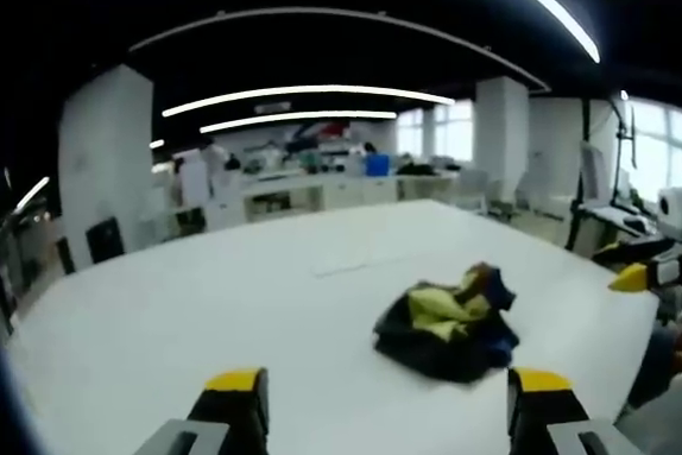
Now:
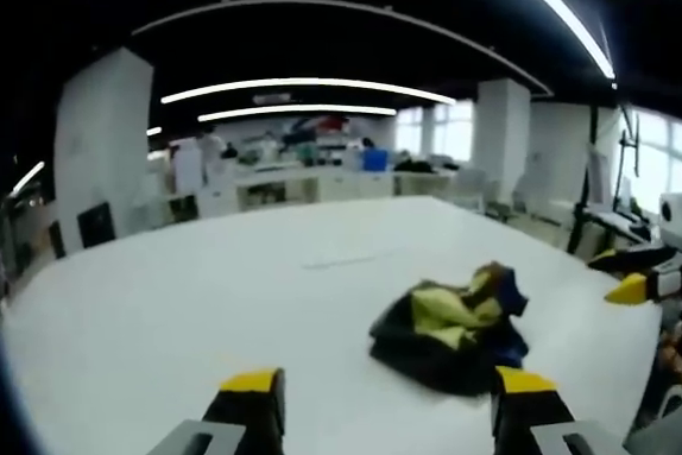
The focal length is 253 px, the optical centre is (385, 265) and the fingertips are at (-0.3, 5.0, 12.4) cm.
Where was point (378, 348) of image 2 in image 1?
[382, 343]
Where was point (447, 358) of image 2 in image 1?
[442, 349]
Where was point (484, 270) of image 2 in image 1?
[472, 270]
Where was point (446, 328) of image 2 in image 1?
[440, 323]
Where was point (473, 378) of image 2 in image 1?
[467, 367]
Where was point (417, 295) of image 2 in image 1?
[414, 294]
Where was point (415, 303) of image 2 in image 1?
[412, 302]
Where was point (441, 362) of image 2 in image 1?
[437, 354]
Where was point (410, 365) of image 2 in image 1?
[411, 357]
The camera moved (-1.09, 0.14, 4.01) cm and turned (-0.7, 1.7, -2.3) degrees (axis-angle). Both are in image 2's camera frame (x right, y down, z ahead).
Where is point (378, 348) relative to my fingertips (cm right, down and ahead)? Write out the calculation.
Match in image 1: (382, 343)
Lens distortion: small
Corrected for the turn = (382, 343) rotated by (0.7, -1.7, 2.3) degrees = (371, 339)
Parallax in y = 339 − 348 = -9 px, too small to triangulate
Depth by eye ≈ 30.2 cm
Right of the camera ≈ -0.9 cm
Down from the camera ≈ 10.3 cm
From the fingertips = (right, down, depth) − fingertips = (-0.9, 10.3, 30.2) − (-0.3, 5.0, 12.4) = (-0.6, 5.3, 17.8) cm
Would closing now pinch that exact spot? no
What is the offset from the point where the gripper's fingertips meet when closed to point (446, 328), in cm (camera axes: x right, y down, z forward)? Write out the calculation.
Match in image 1: (440, 323)
Lens distortion: small
Corrected for the turn = (440, 323) rotated by (0.7, -1.7, 2.3) degrees = (430, 321)
Parallax in x = 430 − 446 = -16 px
Pixels from centre = 430 − 385 = 45 px
Depth = (focal length × move right − pixels from centre × move ahead) / parallax = (253 × (-1.09) − 45 × 4.01) / (-16) = (-275.77 − 180.45) / (-16) = -456.22 / (-16) = 28.5 cm
Right of the camera ≈ 7.1 cm
Down from the camera ≈ 7.4 cm
From the fingertips = (right, down, depth) − fingertips = (7.1, 7.4, 28.5) − (-0.3, 5.0, 12.4) = (7.4, 2.4, 16.1) cm
Would closing now pinch that exact spot? no
